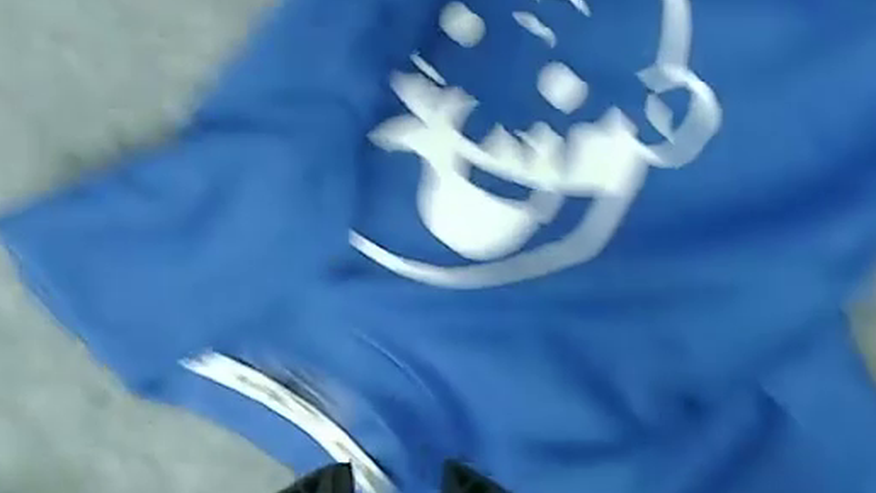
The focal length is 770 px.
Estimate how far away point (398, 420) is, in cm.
27.2
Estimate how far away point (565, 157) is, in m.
0.257
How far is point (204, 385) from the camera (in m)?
0.284
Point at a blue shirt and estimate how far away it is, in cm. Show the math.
Position in the image: (574, 337)
Edge pixels: (63, 323), (849, 323)
Size in pixels = 849 − 63 = 786 px
Physical size ≈ 26.8 cm
Depth = focal length × physical size ÷ size in pixels = 770 × 26.8 ÷ 786 = 26.3 cm
